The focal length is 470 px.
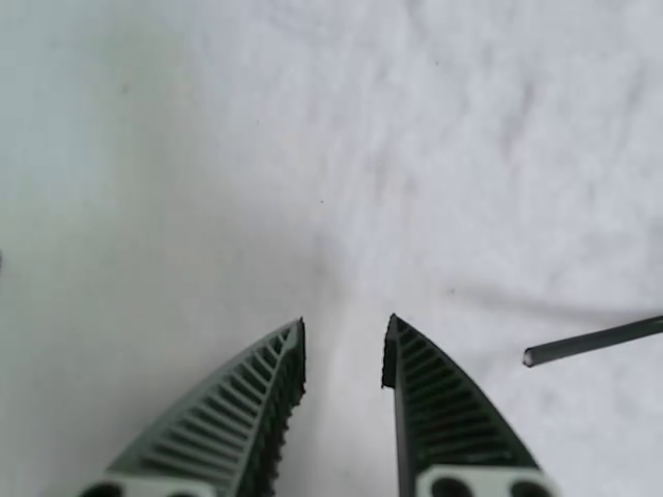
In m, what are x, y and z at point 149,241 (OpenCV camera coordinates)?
(-0.057, 0.000, 0.158)

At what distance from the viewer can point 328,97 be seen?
14.6 centimetres

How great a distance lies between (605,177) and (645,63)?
3.3cm

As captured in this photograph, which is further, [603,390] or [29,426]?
[29,426]

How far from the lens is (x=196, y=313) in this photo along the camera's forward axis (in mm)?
157

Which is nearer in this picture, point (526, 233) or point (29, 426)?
point (526, 233)

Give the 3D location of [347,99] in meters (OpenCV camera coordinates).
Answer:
(0.008, -0.044, 0.145)

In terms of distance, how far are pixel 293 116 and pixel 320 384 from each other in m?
0.086

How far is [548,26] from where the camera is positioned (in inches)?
5.31

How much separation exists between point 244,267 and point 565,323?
0.098 metres

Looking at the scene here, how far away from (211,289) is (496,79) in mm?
109

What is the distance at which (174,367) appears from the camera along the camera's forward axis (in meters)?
0.160

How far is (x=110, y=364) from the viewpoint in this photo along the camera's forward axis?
0.535ft

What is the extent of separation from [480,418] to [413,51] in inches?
4.12

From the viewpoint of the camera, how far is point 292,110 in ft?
0.484

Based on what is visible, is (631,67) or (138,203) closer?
(631,67)

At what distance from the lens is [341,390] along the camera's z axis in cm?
15.0

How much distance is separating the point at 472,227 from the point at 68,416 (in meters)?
0.152

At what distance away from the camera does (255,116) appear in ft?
0.491

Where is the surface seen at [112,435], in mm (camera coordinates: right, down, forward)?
(-73, 67, 165)

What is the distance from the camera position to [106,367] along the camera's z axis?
0.163 meters
